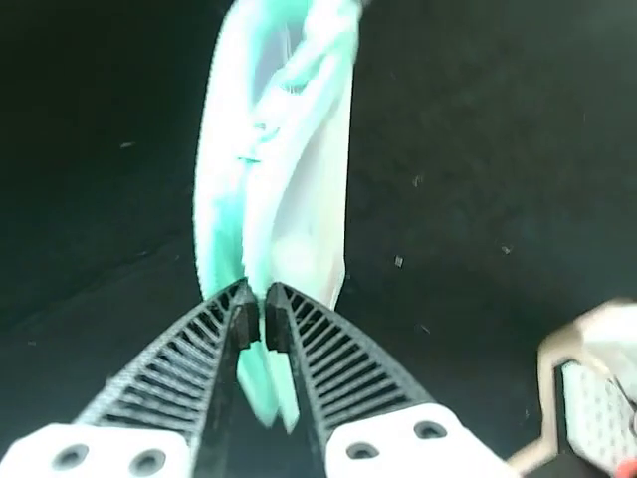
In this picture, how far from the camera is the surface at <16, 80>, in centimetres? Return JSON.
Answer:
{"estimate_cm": 36.4}
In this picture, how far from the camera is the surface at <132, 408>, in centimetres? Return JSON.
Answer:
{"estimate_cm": 8.6}
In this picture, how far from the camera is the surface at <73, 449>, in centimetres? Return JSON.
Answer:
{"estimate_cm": 7.3}
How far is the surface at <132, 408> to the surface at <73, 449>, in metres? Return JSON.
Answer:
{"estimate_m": 0.014}
